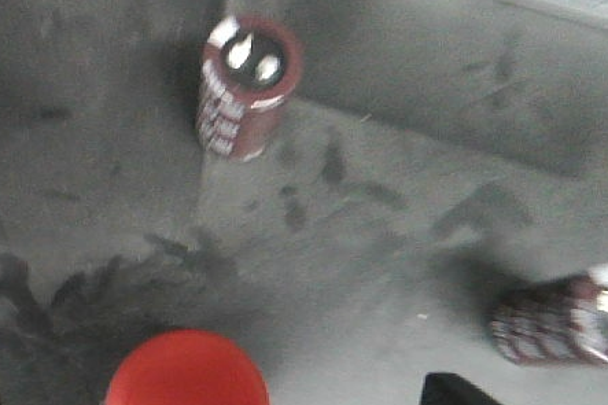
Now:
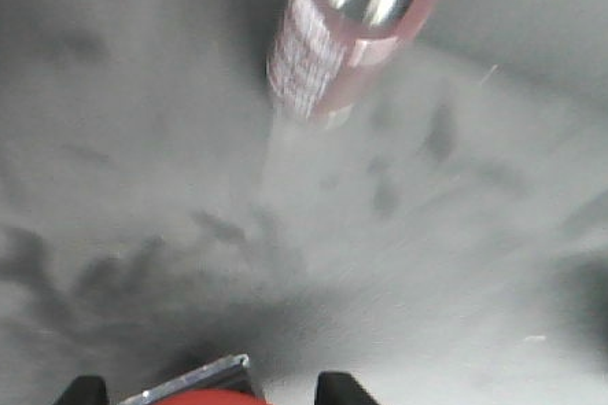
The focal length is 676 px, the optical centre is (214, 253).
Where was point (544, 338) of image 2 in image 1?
[429, 316]
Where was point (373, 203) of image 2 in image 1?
[286, 220]
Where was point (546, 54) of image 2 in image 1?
[408, 103]
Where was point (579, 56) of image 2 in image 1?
[433, 104]
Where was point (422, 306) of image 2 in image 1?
[330, 297]
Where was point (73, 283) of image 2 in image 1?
[52, 296]
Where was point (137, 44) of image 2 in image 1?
[95, 112]
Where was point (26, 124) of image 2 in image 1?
[10, 175]
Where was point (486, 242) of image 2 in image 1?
[375, 244]
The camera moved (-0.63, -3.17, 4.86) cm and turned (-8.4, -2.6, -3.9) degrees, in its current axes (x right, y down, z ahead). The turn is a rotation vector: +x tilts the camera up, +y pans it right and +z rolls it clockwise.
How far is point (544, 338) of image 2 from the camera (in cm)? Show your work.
Match in image 1: (429, 316)
Lens distortion: small
Corrected for the turn = (429, 316) rotated by (8.4, 2.6, 3.9) degrees = (461, 233)
Shift in y = 233 - 338 = -105 px
Pixels from centre = 233 - 253 = -20 px
Depth = (focal length · move down - pixels from centre · move ahead) / shift = (676 · (-3.17) - (-20) · 4.86) / (-105) = (-2142.92 - (-97.2)) / (-105) = -2045.72 / (-105) = 19.5 cm
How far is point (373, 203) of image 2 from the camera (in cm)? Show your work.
Match in image 1: (286, 220)
Lens distortion: small
Corrected for the turn = (286, 220) rotated by (8.4, 2.6, 3.9) degrees = (324, 125)
Shift in y = 125 - 203 = -78 px
Pixels from centre = 125 - 253 = -128 px
Depth = (focal length · move down - pixels from centre · move ahead) / shift = (676 · (-3.17) - (-128) · 4.86) / (-78) = (-2142.92 - (-622.08)) / (-78) = -1520.84 / (-78) = 19.5 cm
